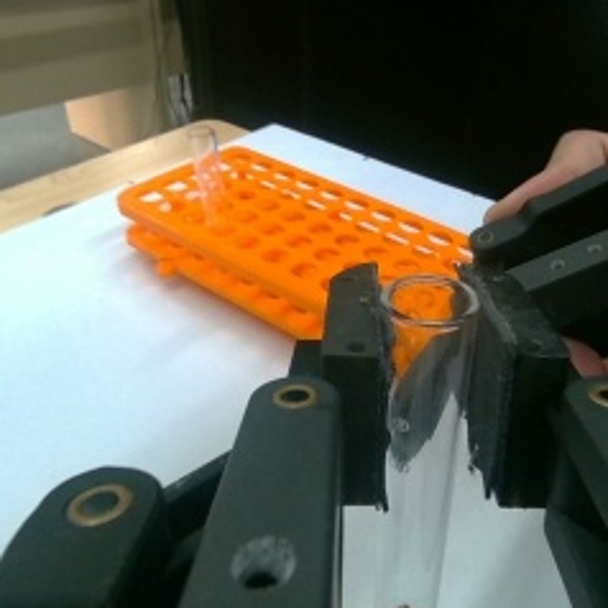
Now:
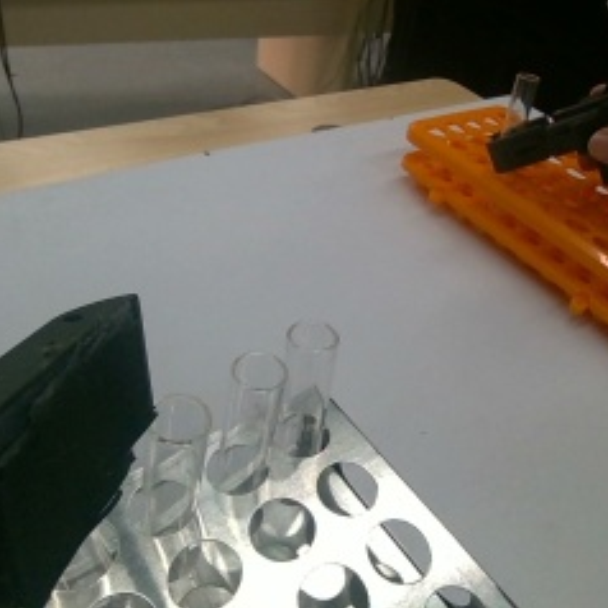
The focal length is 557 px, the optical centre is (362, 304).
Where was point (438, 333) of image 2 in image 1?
[161, 442]
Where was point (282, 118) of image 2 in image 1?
[4, 210]
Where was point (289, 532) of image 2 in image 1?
out of view
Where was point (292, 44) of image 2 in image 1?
[100, 101]
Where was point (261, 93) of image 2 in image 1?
[77, 157]
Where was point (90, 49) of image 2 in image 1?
out of view
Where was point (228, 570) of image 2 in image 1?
out of view
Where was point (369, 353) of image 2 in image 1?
hidden
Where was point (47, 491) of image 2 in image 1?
on the gripper
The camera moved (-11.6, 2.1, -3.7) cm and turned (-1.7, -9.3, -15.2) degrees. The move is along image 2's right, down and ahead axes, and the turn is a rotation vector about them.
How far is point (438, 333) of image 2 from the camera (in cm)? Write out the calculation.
Match in image 1: (161, 442)
Lens distortion: small
Corrected for the turn = (161, 442) rotated by (1.7, 9.3, 15.2) degrees = (233, 376)
Disparity in x = 233 - 438 = -205 px
Pixels from centre = 233 - 362 = -129 px
Depth = (focal length * move right - pixels from centre * move ahead) / disparity = (557 * (-11.6) - (-129) * (-3.7)) / (-205) = (-6461.2 - 477.3) / (-205) = -6938.5 / (-205) = 33.8 cm
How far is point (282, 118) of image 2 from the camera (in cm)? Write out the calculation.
Match in image 1: (4, 210)
Lens distortion: small
Corrected for the turn = (4, 210) rotated by (1.7, 9.3, 15.2) degrees = (153, 128)
Disparity in x = 153 - 282 = -129 px
Pixels from centre = 153 - 362 = -209 px
Depth = (focal length * move right - pixels from centre * move ahead) / disparity = (557 * (-11.6) - (-209) * (-3.7)) / (-129) = (-6461.2 - 773.3) / (-129) = -7234.5 / (-129) = 56.1 cm
